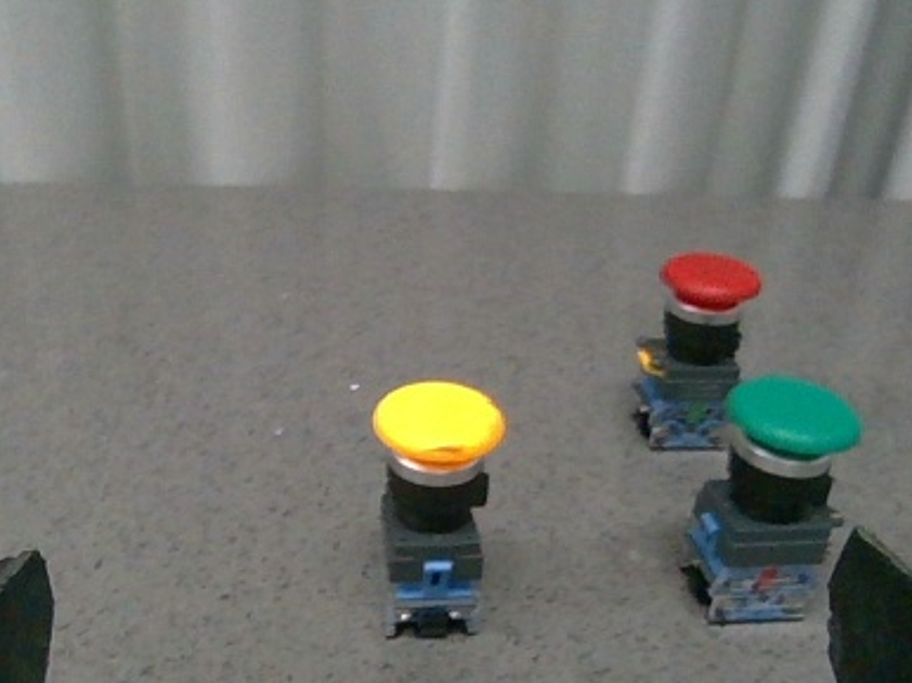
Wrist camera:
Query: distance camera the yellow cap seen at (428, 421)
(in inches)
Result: About 10.8 in.
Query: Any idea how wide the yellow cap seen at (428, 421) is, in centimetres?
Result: About 3.7 cm.
